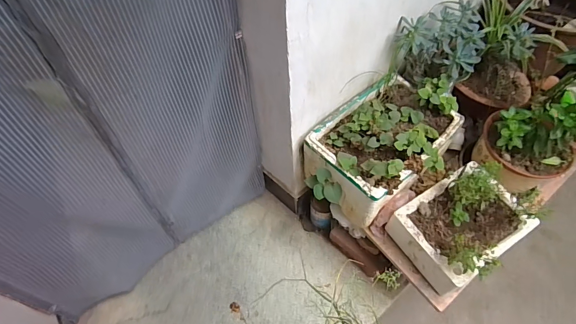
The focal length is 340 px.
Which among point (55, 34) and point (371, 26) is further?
point (371, 26)

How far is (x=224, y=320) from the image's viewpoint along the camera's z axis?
1.272m

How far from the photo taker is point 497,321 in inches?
52.85

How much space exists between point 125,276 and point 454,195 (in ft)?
3.936

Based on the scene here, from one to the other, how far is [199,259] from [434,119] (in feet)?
3.477

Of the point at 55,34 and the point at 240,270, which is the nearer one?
the point at 55,34

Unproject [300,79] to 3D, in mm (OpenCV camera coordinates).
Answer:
(34, -227, 943)

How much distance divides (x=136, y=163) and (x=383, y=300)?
1.007m

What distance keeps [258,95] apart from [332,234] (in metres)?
0.635

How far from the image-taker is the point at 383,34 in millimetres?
1105

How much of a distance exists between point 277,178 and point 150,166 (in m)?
0.552

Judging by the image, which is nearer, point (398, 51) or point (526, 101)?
point (398, 51)

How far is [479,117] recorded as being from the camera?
1454mm

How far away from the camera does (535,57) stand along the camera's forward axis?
1.097 metres

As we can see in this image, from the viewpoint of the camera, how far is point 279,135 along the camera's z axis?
1.158 meters

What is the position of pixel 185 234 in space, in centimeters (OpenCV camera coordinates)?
(-42.5, 30.2, 141.8)

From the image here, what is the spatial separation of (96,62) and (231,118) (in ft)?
1.460

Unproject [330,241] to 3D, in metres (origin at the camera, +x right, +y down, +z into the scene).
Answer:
(0.181, 0.333, 1.436)

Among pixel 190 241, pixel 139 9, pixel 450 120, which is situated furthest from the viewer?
pixel 190 241

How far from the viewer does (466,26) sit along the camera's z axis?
116.1 cm

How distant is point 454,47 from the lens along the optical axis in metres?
1.196

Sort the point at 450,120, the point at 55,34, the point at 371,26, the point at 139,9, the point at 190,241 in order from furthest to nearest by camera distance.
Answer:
the point at 190,241
the point at 450,120
the point at 371,26
the point at 139,9
the point at 55,34

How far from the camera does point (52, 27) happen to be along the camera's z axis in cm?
62.9
